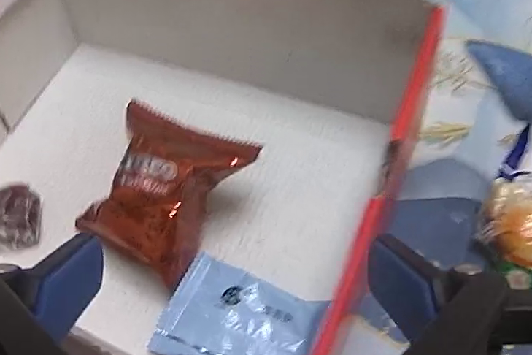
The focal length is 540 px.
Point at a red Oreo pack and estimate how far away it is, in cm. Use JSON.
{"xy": [169, 196], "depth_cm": 27.1}
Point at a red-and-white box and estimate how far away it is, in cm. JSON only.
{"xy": [401, 143], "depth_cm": 22.2}
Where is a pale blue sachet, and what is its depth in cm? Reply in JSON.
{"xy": [241, 323], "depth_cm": 26.0}
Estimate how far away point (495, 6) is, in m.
0.411
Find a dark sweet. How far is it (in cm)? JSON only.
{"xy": [14, 213], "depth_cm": 31.1}
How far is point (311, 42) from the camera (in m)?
0.326
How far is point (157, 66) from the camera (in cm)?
40.6
